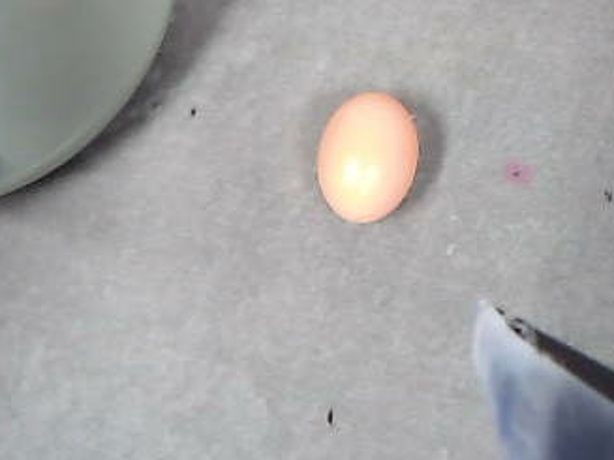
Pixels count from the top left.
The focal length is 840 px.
If a marble started at the pot near [61, 72] and rolled straight toward the right edge of the photo, would it cross the photo's centre line?
1) yes 2) no
=> 1) yes
Were the egg near [365, 156] moved across to the gripper's other side, would it appear right of the gripper in the image?
1) no 2) yes
=> 1) no
